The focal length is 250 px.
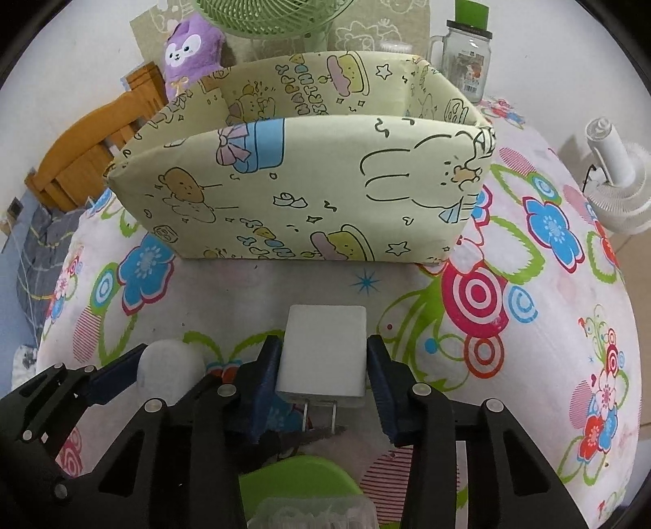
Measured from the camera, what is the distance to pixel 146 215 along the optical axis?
12.1 cm

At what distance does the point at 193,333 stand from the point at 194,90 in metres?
0.20

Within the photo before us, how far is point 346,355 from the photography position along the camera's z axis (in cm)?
10.6

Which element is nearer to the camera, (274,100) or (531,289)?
(531,289)

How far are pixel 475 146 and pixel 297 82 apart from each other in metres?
0.17

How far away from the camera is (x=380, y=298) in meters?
0.15

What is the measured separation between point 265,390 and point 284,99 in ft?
0.74

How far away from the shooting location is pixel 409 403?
71mm

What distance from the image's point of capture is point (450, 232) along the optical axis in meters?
0.12

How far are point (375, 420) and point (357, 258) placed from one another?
9.3 cm

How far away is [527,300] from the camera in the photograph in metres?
0.13

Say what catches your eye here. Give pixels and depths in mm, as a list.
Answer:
- yellow box (285,204): 109 mm
- white charger (322,358): 106 mm

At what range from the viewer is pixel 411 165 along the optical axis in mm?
83

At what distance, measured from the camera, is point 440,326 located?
0.441 feet

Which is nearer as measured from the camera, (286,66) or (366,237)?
(366,237)

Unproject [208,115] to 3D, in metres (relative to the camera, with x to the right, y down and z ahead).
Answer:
(-0.102, -0.145, 0.171)

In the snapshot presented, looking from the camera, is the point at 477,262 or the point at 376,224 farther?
the point at 477,262

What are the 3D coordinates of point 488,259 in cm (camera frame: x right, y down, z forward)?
(11.7, -1.4, 15.0)
